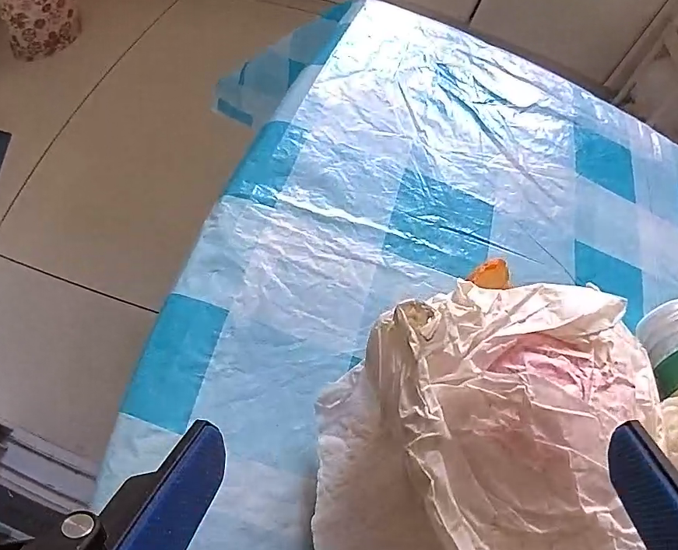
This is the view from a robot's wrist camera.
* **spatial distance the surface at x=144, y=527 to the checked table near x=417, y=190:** 8in.
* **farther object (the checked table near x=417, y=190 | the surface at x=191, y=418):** The checked table near x=417, y=190.
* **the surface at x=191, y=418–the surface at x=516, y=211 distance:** 8in.
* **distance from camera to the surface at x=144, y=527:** 3in.
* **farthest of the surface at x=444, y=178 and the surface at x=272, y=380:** The surface at x=444, y=178.
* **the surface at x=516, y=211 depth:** 10in.
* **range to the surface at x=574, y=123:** 12in.
